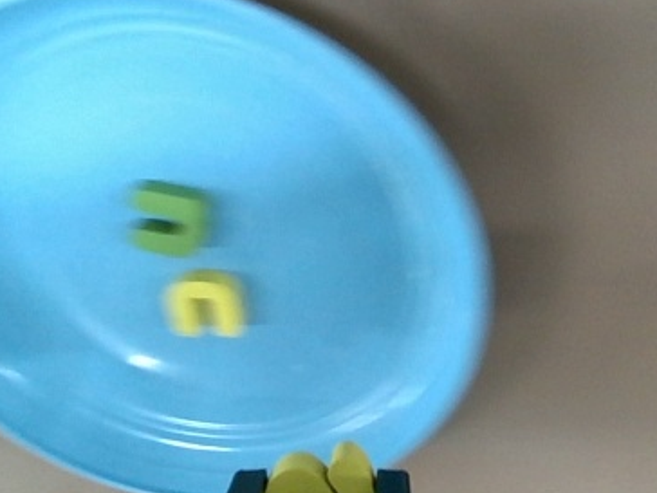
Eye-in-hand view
**Question:** The spot at column 614, row 112 is how far from the camera? No need to be exact.
**Answer:** roughly 0.20 meters

**Question:** How much distance separates the camera from the spot at column 452, row 170? No need to be exact.
**Answer:** roughly 0.21 meters

**Question:** Please compute the straight-line distance between the spot at column 78, row 311 and the spot at column 163, row 399. No need to be exact.
**Answer:** roughly 0.05 meters

